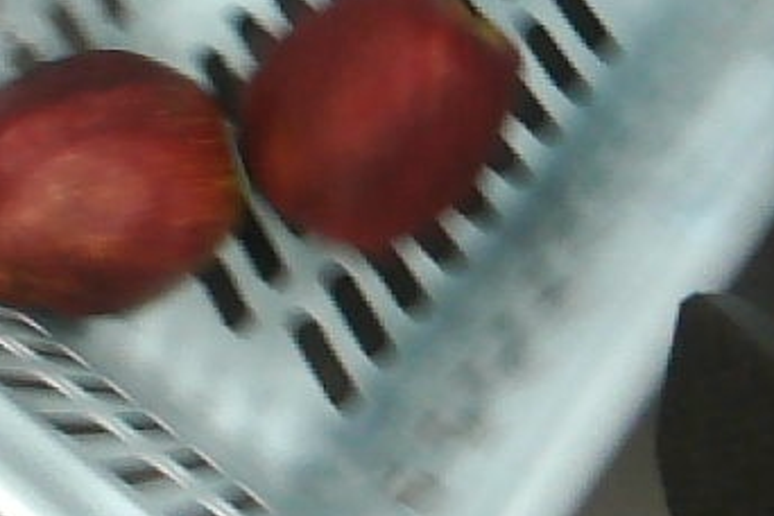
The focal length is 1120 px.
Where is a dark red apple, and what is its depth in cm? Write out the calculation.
Location: (89, 182)
Opposite edges: (86, 53), (93, 315)
Size in the image = √((93 − 86)² + (315 − 53)²) = 262 px
Actual size ≈ 7.1 cm
Distance from the camera = focal length × actual size / size in the image = 1120 × 7.1 / 262 = 30.4 cm
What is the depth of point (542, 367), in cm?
22.2
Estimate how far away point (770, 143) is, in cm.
23.1
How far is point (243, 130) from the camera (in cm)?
33.2
